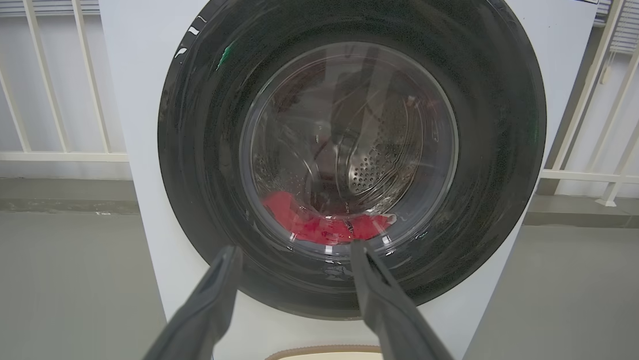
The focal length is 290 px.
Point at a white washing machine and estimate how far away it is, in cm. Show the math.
Location: (341, 119)
Endpoints: (135, 185), (534, 185)
Apparent span = 534 - 135 = 399 px
Actual span ≈ 51.0 cm
Distance = focal length * actual span / apparent span = 290 * 51.0 / 399 = 37.1 cm
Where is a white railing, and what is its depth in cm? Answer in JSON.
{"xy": [574, 165], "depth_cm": 120.1}
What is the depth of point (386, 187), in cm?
44.1
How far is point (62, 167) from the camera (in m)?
1.205
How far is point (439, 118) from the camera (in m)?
0.364
